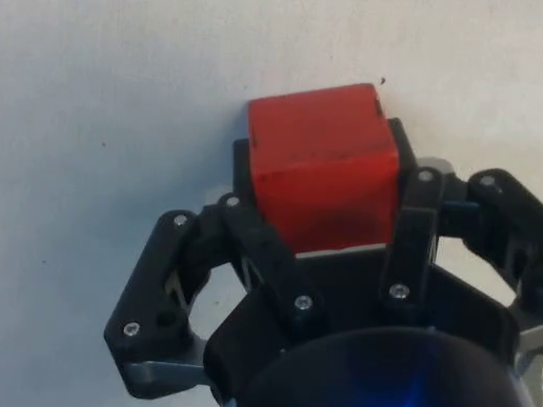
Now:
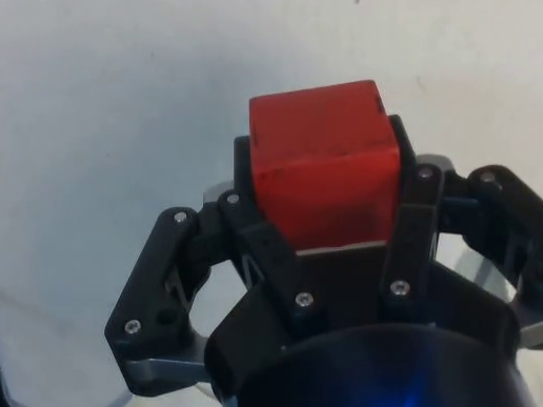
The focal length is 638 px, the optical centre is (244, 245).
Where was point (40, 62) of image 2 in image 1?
out of view
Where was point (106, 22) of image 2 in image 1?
[36, 104]
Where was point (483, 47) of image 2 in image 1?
[539, 137]
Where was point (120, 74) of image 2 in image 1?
[57, 167]
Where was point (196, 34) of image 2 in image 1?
[161, 119]
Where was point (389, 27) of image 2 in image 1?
[420, 113]
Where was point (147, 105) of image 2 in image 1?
[95, 204]
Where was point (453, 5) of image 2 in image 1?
[505, 87]
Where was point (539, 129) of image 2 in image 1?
out of view
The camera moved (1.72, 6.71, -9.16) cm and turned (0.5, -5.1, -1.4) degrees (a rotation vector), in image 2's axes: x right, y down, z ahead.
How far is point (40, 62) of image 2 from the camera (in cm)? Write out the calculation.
In image 1: out of view, so can't triangulate
Depth by eye: about 37.6 cm
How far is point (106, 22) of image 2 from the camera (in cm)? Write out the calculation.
In image 1: (36, 104)
Lens distortion: small
Without the rotation = (36, 104) rotated by (-0.5, 5.1, 1.4) degrees = (101, 109)
Shift in y = 109 - 22 = 87 px
Pixels from centre = 109 - 245 = -136 px
Depth = (focal length * move down - pixels from centre * move ahead) / shift = (638 * 6.71 - (-136) * (-9.16)) / 87 = (4280.98 - 1245.76) / 87 = 3035.22 / 87 = 34.9 cm
